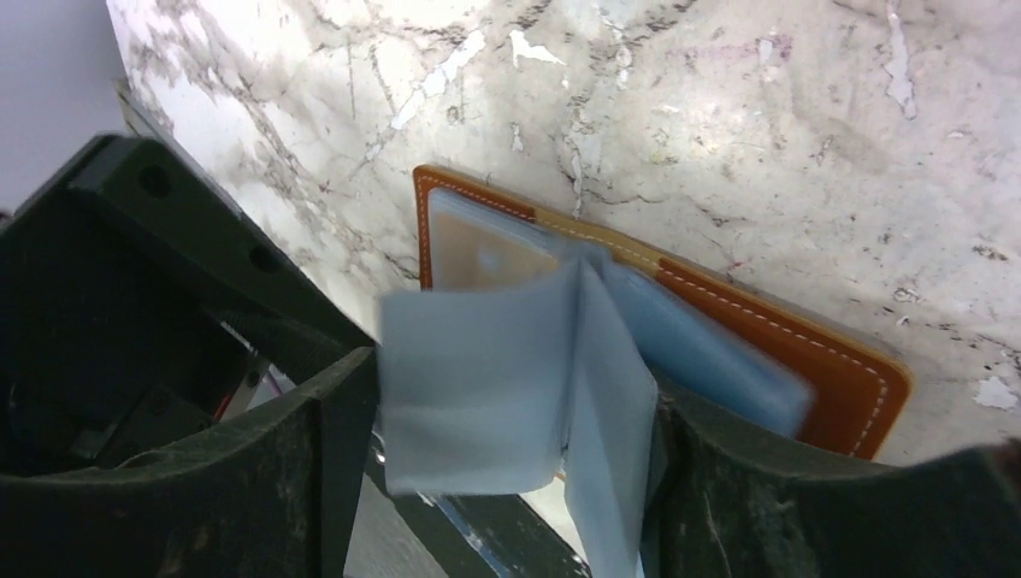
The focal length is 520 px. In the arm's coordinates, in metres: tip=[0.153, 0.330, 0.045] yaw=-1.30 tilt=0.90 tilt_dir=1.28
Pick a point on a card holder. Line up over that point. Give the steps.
Card holder: pixel (860, 382)
Where the gripper would land: (490, 356)
Error right in the image ≈ 0.083 m
Error up in the image ≈ 0.018 m (measured parallel to the ground, though from here the point appears below the landing spot)
Image right, in the arm's axes = (cos(yaw), sin(yaw)) = (cos(-1.30), sin(-1.30)) = (0.267, -0.964)
Image up, in the arm's axes = (-sin(yaw), cos(yaw)) = (0.964, 0.267)
Move = error right × image right + error up × image up = 0.083 × (0.267, -0.964) + 0.018 × (0.964, 0.267) = (0.040, -0.075) m
New position = tip + move = (0.153, 0.330) + (0.040, -0.075) = (0.193, 0.255) m
Length of the move = √(0.040² + (-0.075)²) = 0.085 m
Lined up to begin with (within 0.02 m)? 0.085 ≥ 0.02, so no
